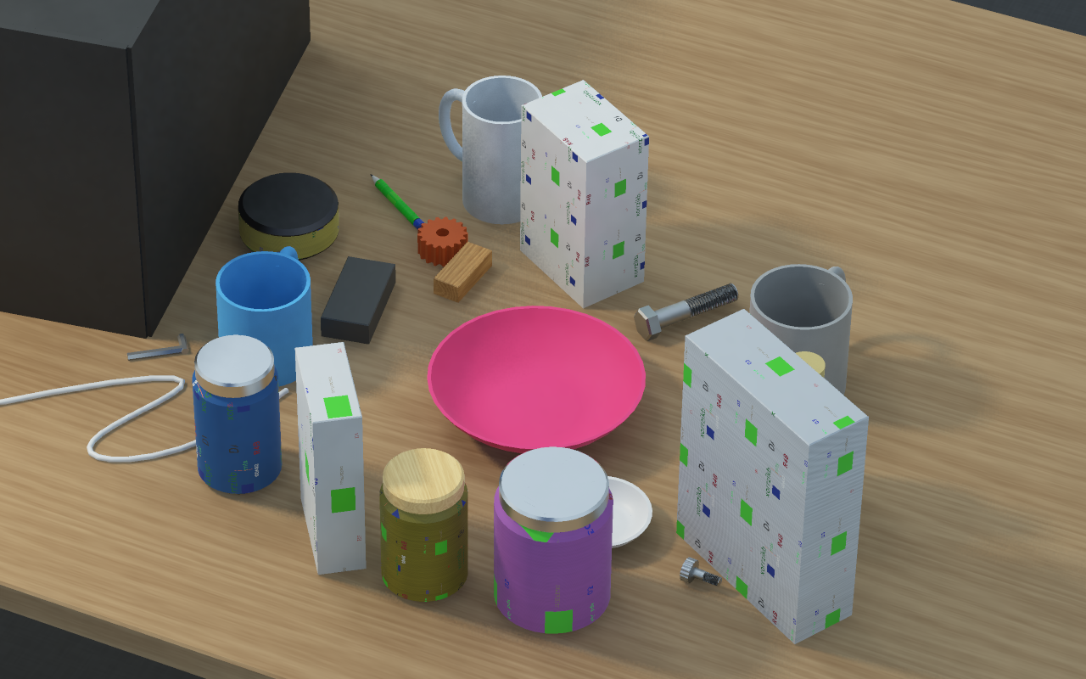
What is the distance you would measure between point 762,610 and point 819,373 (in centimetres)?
18.7

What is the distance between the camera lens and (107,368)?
3.246 metres

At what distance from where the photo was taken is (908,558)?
10.119 feet

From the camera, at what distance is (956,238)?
338.6 cm

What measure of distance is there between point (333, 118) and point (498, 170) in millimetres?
216

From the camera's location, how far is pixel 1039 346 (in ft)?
10.759

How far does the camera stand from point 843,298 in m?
3.200

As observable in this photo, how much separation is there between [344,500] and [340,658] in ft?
0.395

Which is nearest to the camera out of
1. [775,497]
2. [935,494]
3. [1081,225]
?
[775,497]

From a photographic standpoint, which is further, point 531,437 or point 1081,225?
point 1081,225

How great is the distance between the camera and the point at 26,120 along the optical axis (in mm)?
3156

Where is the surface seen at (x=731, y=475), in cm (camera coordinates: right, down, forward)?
(14.3, 10.3, 299.3)

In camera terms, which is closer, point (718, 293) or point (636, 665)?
point (636, 665)

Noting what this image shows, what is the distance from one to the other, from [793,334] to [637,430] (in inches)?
5.94

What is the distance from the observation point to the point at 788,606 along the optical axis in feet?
9.828

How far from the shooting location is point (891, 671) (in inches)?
117.73

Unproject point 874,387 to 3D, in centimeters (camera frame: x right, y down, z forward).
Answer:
(27.1, 3.9, 323.8)

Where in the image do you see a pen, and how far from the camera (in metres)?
(397, 202), 3.403 metres
